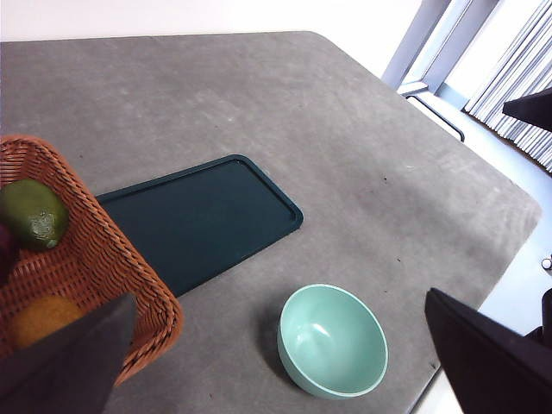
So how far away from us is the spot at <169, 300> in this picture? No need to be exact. 35 centimeters
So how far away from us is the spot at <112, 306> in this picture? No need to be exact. 11 centimeters
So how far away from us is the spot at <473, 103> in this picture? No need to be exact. 323 centimeters
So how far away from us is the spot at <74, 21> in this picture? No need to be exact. 68 centimeters
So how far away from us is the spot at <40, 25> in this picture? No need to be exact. 65 centimeters
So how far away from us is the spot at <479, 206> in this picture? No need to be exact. 79 centimeters
